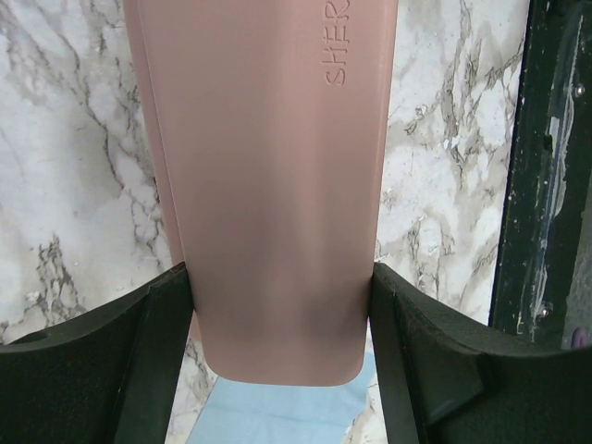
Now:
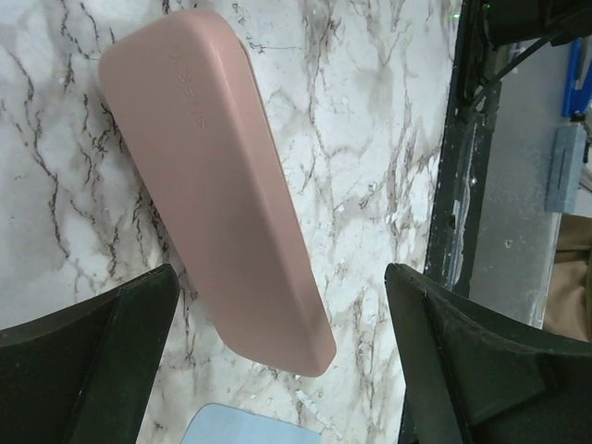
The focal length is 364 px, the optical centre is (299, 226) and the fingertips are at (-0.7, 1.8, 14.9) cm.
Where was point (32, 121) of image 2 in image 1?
[82, 85]
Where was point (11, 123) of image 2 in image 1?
[68, 88]
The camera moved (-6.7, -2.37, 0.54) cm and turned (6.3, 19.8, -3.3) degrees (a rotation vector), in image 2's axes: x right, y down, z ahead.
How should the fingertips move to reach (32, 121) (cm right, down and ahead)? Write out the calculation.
Match in image 1: (82, 85)
Lens distortion: small
Without the rotation = (82, 85) rotated by (-6.3, -19.8, 3.3) degrees = (-114, 71)
Parallax in x = -114 - 32 = -146 px
Pixels from centre = -114 - 299 = -413 px
Depth = (focal length × move right - pixels from centre × move ahead) / parallax = (364 × (-6.7) - (-413) × 0.54) / (-146) = (-2438.8 - (-223.02)) / (-146) = -2215.78 / (-146) = 15.2 cm
Right of the camera ≈ -11.3 cm
Down from the camera ≈ -4.5 cm
Offset = (right, down, depth) - fingertips = (-11.3, -4.5, 15.2) - (-0.7, 1.8, 14.9) = (-10.6, -6.3, 0.3) cm
Between the fingers? no
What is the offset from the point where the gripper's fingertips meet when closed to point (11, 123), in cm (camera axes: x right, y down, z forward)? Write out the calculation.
Match in image 1: (68, 88)
Lens distortion: small
Without the rotation = (68, 88) rotated by (-6.3, -19.8, 3.3) degrees = (-139, 71)
Parallax in x = -139 - 11 = -150 px
Pixels from centre = -139 - 299 = -438 px
Depth = (focal length × move right - pixels from centre × move ahead) / parallax = (364 × (-6.7) - (-438) × 0.54) / (-150) = (-2438.8 - (-236.52)) / (-150) = -2202.28 / (-150) = 14.7 cm
Right of the camera ≈ -11.8 cm
Down from the camera ≈ -4.2 cm
Offset = (right, down, depth) - fingertips = (-11.8, -4.2, 14.7) - (-0.7, 1.8, 14.9) = (-11.1, -6.0, -0.2) cm
Between the fingers? no
